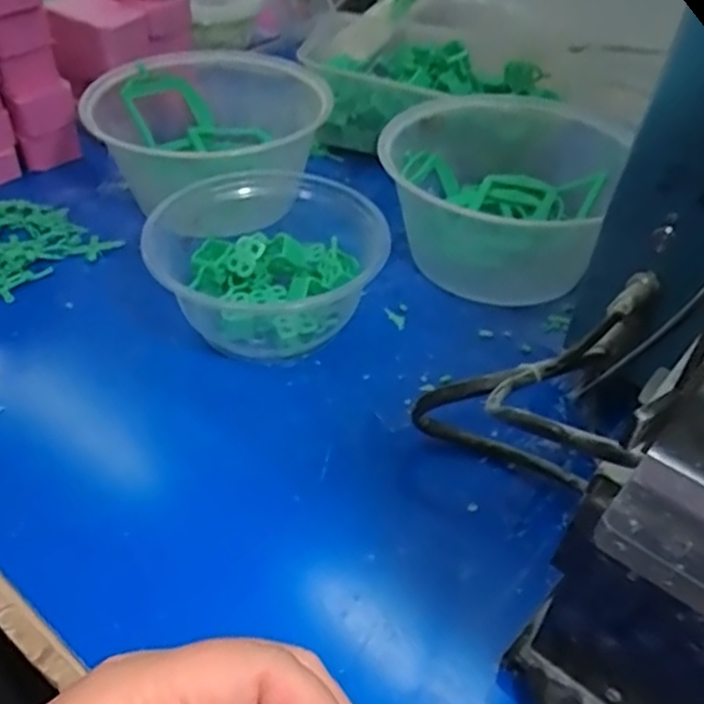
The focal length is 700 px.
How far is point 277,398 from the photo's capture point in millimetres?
381

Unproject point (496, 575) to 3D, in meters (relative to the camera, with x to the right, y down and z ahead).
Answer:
(0.063, 0.098, 0.309)

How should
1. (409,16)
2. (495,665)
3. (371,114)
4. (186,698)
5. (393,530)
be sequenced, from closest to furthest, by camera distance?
1. (186,698)
2. (495,665)
3. (393,530)
4. (371,114)
5. (409,16)

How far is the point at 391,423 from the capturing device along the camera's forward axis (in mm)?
373

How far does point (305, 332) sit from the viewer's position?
39.6 centimetres

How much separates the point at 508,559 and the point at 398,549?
0.05m

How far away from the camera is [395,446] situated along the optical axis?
36.3 cm

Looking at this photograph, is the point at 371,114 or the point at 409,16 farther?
the point at 409,16

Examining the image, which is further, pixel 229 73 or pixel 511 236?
pixel 229 73

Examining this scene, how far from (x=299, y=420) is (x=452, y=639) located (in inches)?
5.34

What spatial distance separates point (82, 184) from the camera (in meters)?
0.54

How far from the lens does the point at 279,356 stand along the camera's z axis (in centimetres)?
40.2

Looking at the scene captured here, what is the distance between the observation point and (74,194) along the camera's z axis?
20.85 inches

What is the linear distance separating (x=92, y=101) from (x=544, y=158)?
32.6cm

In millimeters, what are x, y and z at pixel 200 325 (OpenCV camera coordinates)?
(-85, -15, 392)

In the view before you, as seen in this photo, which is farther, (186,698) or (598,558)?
(598,558)

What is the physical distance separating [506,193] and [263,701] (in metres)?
0.41

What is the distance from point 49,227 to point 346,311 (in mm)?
230

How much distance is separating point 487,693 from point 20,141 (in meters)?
0.49

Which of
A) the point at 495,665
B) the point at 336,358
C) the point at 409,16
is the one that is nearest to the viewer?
the point at 495,665

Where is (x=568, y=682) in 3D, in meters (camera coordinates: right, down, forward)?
(0.080, 0.123, 0.262)

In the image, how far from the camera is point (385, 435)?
368 millimetres

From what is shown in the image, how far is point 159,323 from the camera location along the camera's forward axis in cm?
41.8
